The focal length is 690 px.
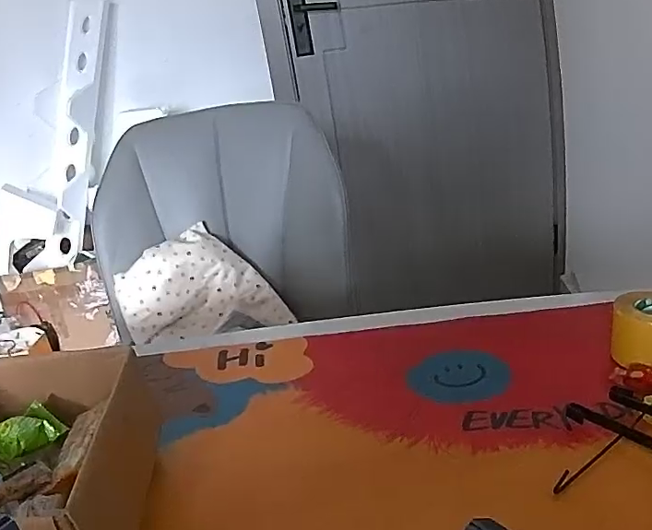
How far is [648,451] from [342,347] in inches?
12.66

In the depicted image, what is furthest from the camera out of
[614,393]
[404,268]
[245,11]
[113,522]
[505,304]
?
[404,268]

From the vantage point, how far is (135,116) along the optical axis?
203.6 cm

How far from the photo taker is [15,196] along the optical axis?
6.209 ft

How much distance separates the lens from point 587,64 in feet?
5.66

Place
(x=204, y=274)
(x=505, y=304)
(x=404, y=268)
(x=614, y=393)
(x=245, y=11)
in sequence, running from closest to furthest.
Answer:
(x=614, y=393) < (x=505, y=304) < (x=204, y=274) < (x=245, y=11) < (x=404, y=268)

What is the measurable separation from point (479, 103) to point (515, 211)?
36.5 centimetres

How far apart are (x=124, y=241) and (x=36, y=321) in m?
0.94

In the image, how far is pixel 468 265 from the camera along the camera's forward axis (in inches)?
88.28

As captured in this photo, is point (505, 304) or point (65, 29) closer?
point (505, 304)

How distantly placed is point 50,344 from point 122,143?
0.95m

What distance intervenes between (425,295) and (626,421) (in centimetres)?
177.3

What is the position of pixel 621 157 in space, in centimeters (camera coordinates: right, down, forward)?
(73.9, -28.4, 160.2)

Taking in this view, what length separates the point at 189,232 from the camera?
121.3cm

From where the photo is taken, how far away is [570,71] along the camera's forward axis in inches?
74.14

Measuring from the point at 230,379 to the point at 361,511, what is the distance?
235 millimetres

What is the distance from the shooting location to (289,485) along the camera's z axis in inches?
19.58

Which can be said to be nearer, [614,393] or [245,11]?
[614,393]

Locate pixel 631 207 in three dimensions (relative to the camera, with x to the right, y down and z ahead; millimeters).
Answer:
(748, -156, 1571)

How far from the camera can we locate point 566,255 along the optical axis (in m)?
2.17

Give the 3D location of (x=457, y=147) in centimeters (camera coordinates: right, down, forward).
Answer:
(41.2, -36.7, 210.0)

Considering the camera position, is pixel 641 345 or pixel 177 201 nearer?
pixel 641 345

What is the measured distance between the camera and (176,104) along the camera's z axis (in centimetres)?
205.8
